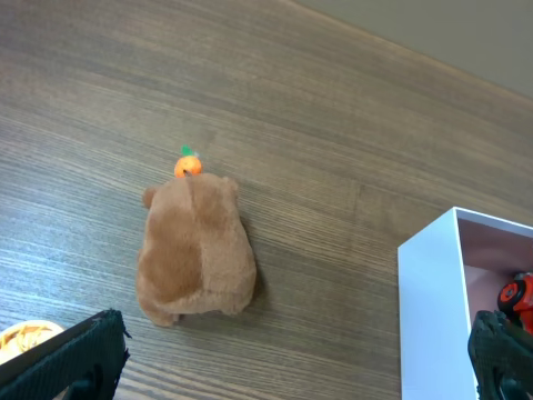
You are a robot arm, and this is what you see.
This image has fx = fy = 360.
Query: How far should the jaws open to grab the brown plush toy?
A. 122 millimetres B. 69 millimetres
Result: B
